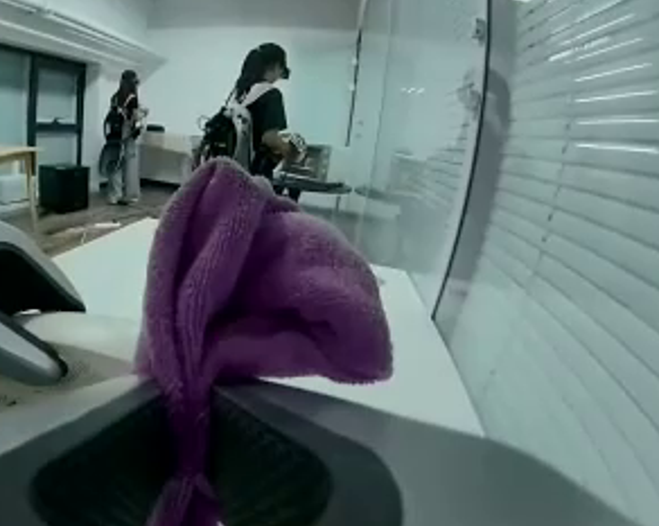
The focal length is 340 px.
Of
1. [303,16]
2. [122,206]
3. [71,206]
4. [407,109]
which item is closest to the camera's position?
[407,109]

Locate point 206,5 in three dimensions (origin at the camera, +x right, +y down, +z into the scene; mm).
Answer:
(-1408, -3506, 3647)

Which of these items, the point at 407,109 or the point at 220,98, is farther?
the point at 220,98

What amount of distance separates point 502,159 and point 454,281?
0.186 metres

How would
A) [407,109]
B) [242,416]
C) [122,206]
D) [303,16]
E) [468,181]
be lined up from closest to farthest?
[242,416]
[468,181]
[407,109]
[122,206]
[303,16]

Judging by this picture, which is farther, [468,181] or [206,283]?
[468,181]

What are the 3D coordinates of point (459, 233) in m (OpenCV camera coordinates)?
(0.193, -0.039, 0.533)

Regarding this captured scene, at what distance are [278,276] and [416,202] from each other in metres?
0.771

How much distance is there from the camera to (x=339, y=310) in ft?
0.360

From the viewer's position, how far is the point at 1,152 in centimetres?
154.7

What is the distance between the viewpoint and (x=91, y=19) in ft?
8.372

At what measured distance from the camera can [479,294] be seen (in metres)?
0.497

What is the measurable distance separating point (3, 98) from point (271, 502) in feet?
13.276

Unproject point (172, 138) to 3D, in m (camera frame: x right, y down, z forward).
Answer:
(-2.036, -1.678, 4.060)

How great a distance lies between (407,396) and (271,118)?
1509 mm

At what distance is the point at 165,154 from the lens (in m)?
4.176

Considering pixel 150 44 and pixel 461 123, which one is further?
pixel 150 44

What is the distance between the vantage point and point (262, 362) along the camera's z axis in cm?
10.4

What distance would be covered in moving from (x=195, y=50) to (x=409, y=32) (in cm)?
406.9

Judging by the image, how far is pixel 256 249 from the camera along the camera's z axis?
4.18 inches

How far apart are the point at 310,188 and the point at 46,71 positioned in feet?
11.203

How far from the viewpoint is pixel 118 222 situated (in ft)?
9.277

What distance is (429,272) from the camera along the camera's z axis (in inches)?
25.44
